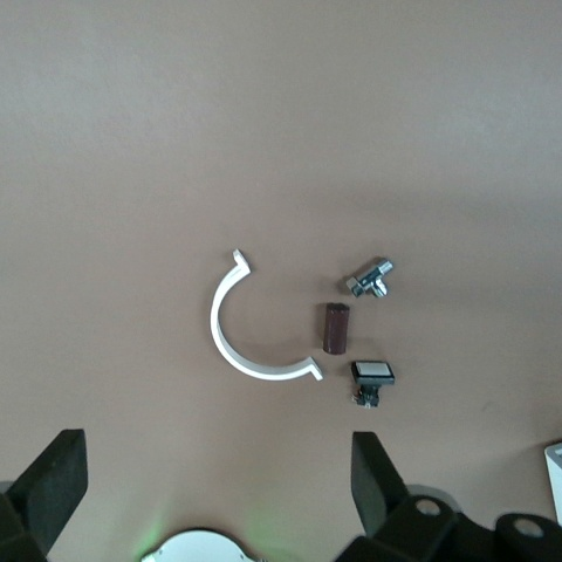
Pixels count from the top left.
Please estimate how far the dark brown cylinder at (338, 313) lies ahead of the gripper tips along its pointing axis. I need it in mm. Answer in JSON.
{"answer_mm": 399}
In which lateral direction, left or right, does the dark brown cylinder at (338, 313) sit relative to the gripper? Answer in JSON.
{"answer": "right"}
